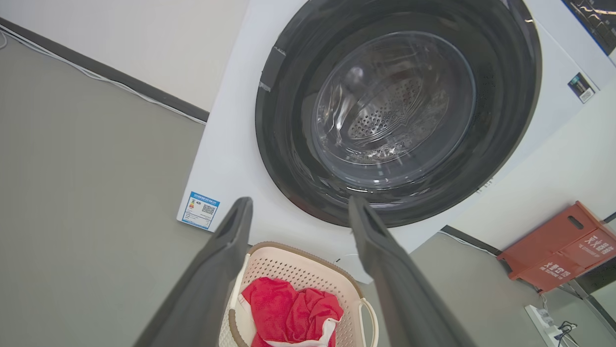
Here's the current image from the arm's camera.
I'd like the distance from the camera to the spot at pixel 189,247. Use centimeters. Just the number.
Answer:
58.4
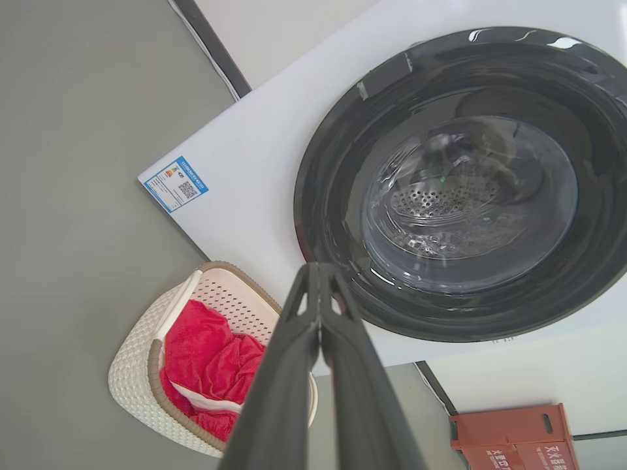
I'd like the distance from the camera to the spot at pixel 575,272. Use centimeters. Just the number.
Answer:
44.5
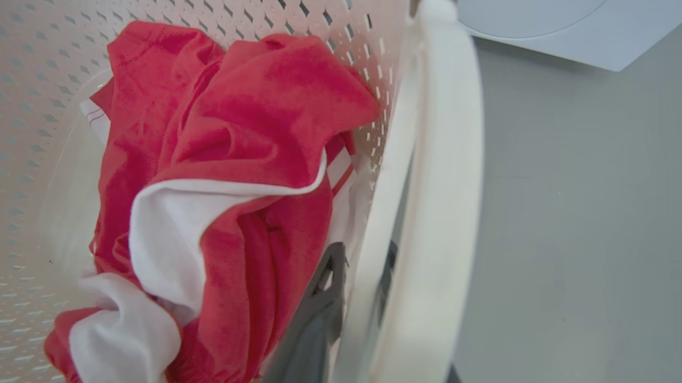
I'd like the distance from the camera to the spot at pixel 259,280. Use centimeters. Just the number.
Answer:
14.5
